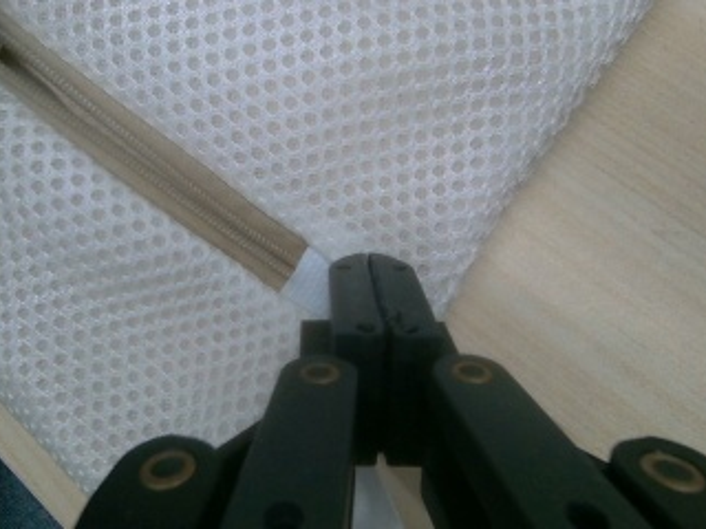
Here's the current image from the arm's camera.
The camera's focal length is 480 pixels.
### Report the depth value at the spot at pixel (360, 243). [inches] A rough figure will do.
About 4 inches.

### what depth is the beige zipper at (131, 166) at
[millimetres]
About 114 millimetres.

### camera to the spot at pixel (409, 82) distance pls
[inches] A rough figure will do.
About 4 inches.

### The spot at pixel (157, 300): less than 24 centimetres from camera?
Yes.

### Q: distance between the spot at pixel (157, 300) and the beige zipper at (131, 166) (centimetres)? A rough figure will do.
About 3 centimetres.

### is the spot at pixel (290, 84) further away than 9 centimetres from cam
Yes.

